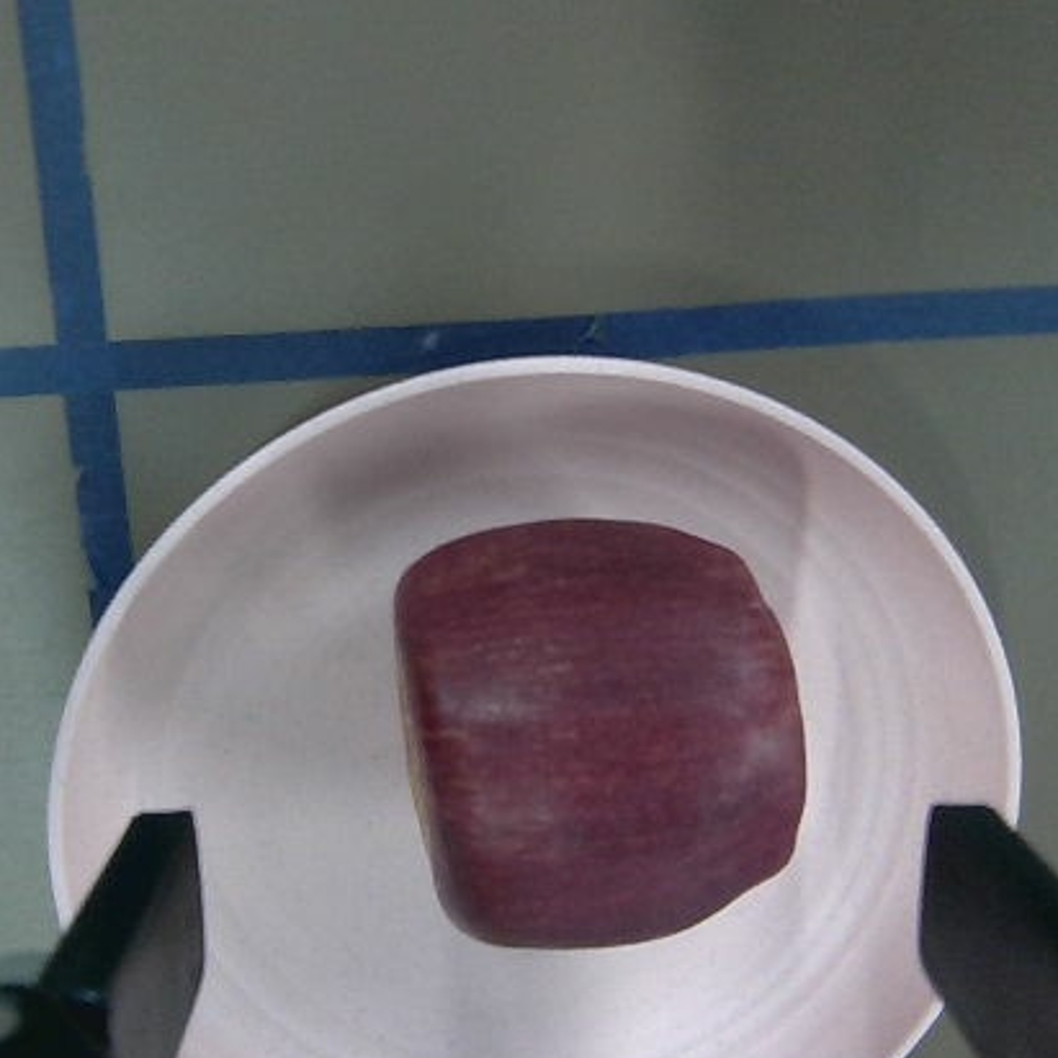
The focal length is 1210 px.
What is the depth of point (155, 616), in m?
0.229
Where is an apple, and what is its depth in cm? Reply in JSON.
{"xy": [598, 732], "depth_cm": 18.4}
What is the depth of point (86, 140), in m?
0.227
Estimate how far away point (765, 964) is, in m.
0.280
